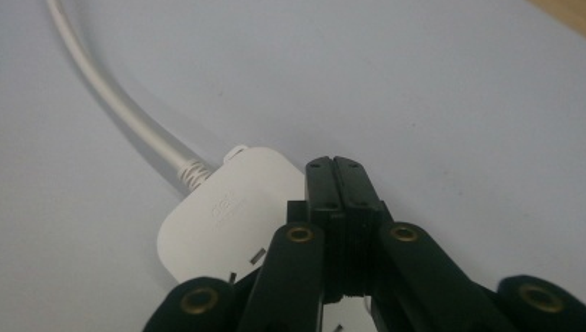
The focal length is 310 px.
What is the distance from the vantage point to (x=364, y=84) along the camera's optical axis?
20.2cm

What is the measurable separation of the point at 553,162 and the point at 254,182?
0.186 m

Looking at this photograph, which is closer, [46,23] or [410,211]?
[410,211]

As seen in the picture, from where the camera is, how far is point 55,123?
17.8 centimetres

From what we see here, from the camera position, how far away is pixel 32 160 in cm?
17.0

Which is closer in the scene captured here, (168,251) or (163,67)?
(168,251)

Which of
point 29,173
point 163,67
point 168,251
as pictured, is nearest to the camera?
point 168,251

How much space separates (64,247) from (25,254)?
0.68 inches

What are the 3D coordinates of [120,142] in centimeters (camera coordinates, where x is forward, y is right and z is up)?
(17.6, -9.7, 1.3)

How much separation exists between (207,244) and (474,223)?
0.474 feet

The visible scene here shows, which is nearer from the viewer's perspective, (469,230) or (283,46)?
(469,230)

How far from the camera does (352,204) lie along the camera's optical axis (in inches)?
3.13

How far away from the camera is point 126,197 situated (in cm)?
16.6

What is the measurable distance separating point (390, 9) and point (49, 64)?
8.99 inches

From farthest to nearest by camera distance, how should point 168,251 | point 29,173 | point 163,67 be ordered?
point 163,67 > point 29,173 > point 168,251

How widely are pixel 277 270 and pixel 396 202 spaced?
0.427 ft

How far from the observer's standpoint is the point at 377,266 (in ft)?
0.237

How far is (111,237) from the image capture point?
0.521 feet

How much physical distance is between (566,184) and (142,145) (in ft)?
0.827

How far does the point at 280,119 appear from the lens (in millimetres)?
189

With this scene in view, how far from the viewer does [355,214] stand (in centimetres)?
7.8

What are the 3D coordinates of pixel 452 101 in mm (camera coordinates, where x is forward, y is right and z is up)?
(202, 104, 42)

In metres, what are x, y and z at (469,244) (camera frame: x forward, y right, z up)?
(0.170, 0.097, -0.043)
